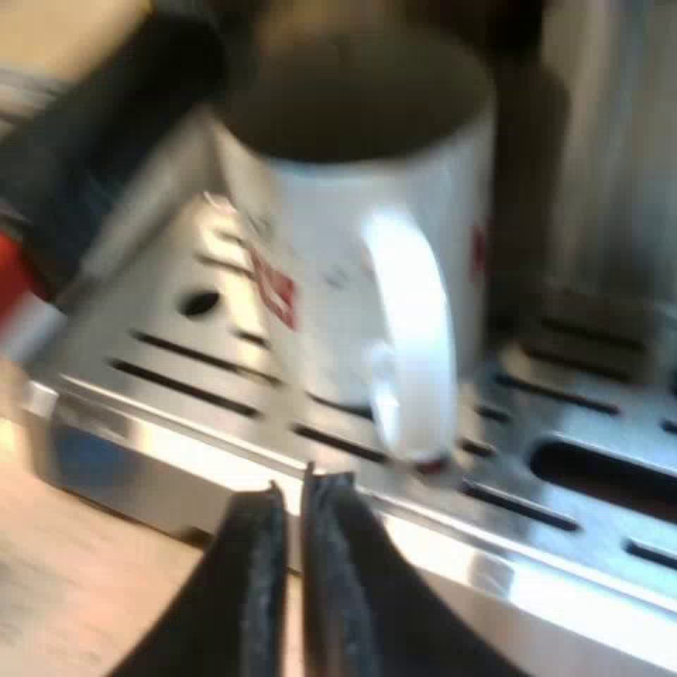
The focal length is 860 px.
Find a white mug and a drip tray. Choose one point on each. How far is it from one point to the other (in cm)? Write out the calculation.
White mug: pixel (357, 140), depth ~ 27.0 cm
Drip tray: pixel (563, 529), depth ~ 26.3 cm
Offset across the image ~ 13.5 cm
Depth offset = 27.0 - 26.3 = 0.7 cm
Straight-line distance = sqrt(offset across the image**2 + depth offset**2) = sqrt(13.5**2 + 0.7**2) = 13.5 cm
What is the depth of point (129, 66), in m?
0.201
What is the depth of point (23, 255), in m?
0.167
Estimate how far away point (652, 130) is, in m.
0.266
